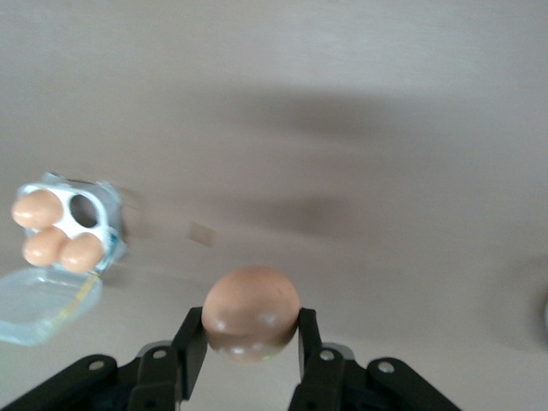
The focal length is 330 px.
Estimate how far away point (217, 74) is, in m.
0.308
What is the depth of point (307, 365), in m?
0.111
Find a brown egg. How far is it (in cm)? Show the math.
Pixel: (250, 312)
Edges: (202, 313), (298, 313)
Size in the image = 298 - 202 = 96 px
Physical size ≈ 4.2 cm
Depth = focal length · physical size / size in the image = 330 · 4.2 / 96 = 14.4 cm
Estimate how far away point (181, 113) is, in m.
0.328
